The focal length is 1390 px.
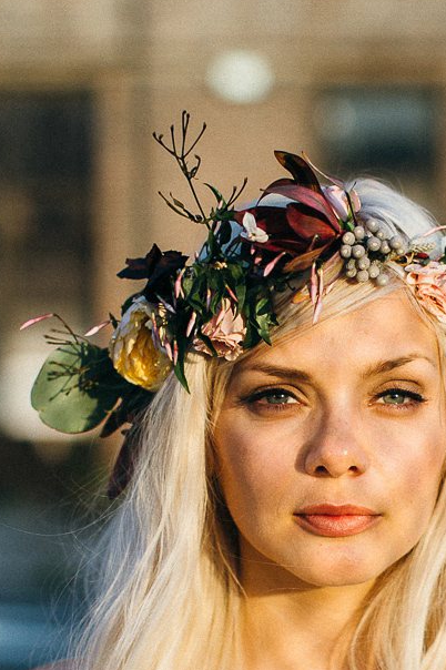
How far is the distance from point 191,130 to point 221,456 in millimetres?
12716

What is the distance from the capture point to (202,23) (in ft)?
50.6

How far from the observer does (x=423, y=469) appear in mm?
1676

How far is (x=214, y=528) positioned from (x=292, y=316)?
32 cm

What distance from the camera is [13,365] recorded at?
16152mm

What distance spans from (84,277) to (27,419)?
1747 millimetres

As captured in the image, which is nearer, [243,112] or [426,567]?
[426,567]

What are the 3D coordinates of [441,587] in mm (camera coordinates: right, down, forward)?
(296, 343, 1848)

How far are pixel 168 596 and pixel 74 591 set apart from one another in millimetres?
603

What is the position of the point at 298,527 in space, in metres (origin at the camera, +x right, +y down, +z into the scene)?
(0.09, 0.23, 1.61)

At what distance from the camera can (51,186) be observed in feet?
52.9

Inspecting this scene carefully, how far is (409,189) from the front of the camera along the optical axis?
50.9 feet

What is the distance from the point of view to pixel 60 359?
6.44ft

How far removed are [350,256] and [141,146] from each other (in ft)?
45.8

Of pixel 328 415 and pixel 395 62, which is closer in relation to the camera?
pixel 328 415

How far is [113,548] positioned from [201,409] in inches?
11.0

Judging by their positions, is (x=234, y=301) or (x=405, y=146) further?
(x=405, y=146)

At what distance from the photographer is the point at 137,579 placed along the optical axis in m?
1.78

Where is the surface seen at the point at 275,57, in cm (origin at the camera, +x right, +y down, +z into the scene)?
(59, -302, 1543)

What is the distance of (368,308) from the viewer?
1690mm

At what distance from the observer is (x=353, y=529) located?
5.26 feet
